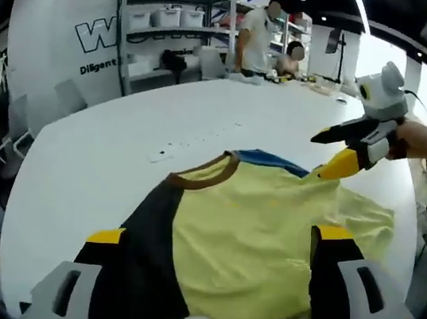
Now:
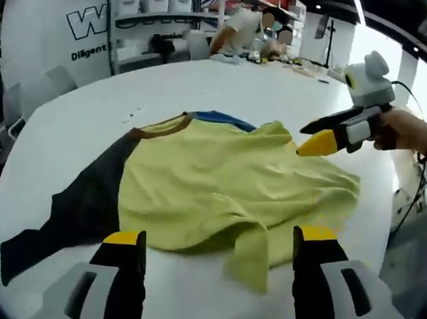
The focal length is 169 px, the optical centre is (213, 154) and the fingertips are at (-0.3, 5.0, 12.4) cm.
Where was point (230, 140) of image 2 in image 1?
[287, 189]
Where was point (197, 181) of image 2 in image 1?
[264, 245]
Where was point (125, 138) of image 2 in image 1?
[163, 188]
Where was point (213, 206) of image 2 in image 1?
[291, 275]
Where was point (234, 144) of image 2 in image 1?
[291, 193]
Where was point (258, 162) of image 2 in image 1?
[317, 213]
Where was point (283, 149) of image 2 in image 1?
[335, 194]
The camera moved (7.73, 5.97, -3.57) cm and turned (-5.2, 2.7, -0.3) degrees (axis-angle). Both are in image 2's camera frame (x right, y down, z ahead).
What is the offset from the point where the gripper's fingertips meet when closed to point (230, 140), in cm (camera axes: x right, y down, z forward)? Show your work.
Same point in image 1: (287, 189)
Lens distortion: too large to triangulate
Depth ≈ 29.2 cm
Right of the camera = (x − centre x) × depth / focal length = (230 − 213) × 29.2 / 169 = 2.9 cm
Down from the camera = (y − centre y) × depth / focal length = (140 − 154) × 29.2 / 169 = -2.4 cm
Offset = (right, down, depth) − fingertips = (2.9, -2.4, 29.2) − (-0.3, 5.0, 12.4) = (3.2, -7.4, 16.8) cm
Is that point where the fingertips would close? no
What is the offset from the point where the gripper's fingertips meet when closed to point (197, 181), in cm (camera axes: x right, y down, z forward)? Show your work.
Same point in image 1: (264, 245)
Lens distortion: too large to triangulate
Depth ≈ 23.2 cm
Right of the camera = (x − centre x) × depth / focal length = (197 − 213) × 23.2 / 169 = -2.2 cm
Down from the camera = (y − centre y) × depth / focal length = (181 − 154) × 23.2 / 169 = 3.7 cm
Offset = (right, down, depth) − fingertips = (-2.2, 3.7, 23.2) − (-0.3, 5.0, 12.4) = (-1.9, -1.3, 10.8) cm
Is that point where the fingertips would close? no
